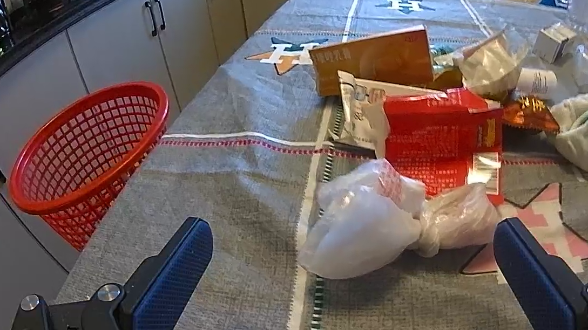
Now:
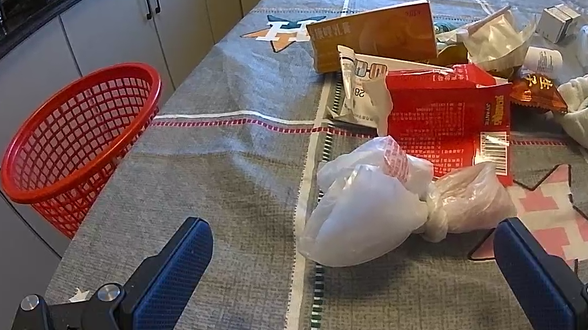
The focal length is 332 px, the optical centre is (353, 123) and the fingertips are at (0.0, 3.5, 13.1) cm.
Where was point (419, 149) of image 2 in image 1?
[415, 169]
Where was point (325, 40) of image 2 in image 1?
[327, 64]
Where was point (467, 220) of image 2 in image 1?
[458, 237]
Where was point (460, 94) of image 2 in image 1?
[453, 118]
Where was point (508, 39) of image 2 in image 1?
[502, 62]
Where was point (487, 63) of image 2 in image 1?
[481, 87]
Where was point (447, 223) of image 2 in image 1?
[439, 239]
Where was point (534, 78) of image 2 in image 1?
[527, 100]
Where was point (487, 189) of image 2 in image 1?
[477, 208]
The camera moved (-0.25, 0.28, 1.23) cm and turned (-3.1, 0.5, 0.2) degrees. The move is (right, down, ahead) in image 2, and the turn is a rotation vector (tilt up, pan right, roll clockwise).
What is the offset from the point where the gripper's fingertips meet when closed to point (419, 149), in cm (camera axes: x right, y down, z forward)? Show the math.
Match in image 1: (415, 169)
Lens distortion: small
Corrected for the turn = (415, 169) rotated by (3.1, -0.5, -0.2) degrees = (412, 151)
Shift in x = 412 - 419 = -7 px, too small to triangulate
Depth ≈ 20.4 cm
Right of the camera = (x - centre x) · depth / focal length = (419 - 353) · 20.4 / 332 = 4.1 cm
Down from the camera = (y - centre y) · depth / focal length = (149 - 123) · 20.4 / 332 = 1.6 cm
Offset = (right, down, depth) - fingertips = (4.1, 1.6, 20.4) - (0.0, 3.5, 13.1) = (4.1, -1.9, 7.3) cm
Would the fingertips close on that exact spot? no
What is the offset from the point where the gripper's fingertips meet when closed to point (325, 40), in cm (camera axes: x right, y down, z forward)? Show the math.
Match in image 1: (327, 64)
Lens distortion: small
Corrected for the turn = (327, 64) rotated by (3.1, -0.5, -0.2) degrees = (324, 45)
Shift in y = 45 - 40 = 5 px, too small to triangulate
Depth ≈ 26.1 cm
Right of the camera ≈ -2.2 cm
Down from the camera ≈ -6.7 cm
Offset = (right, down, depth) - fingertips = (-2.2, -6.7, 26.1) - (0.0, 3.5, 13.1) = (-2.2, -10.2, 13.0) cm
Would the fingertips close on that exact spot? no
